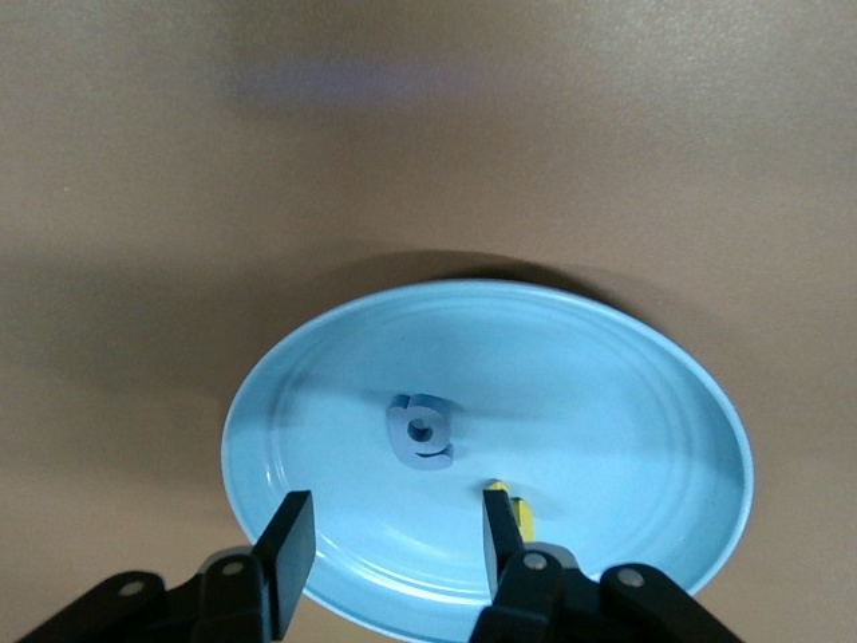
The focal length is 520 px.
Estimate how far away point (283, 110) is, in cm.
15.3
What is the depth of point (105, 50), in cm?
15.0
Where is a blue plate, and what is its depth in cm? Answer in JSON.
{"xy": [576, 405], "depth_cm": 19.2}
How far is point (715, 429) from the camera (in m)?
0.176
